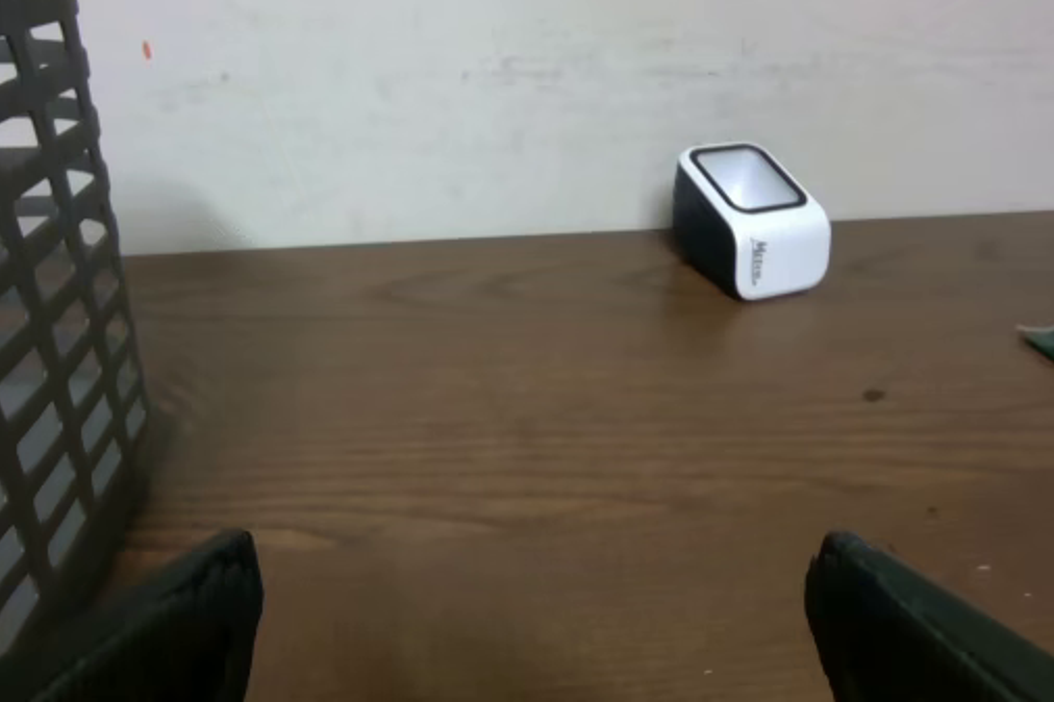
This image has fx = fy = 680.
Operator: The white barcode scanner: how wide in centimetres?
Robot: 12.4 cm
Operator: Guess how far the white barcode scanner is from the lens. Measure in centimetres.
Robot: 49.5 cm
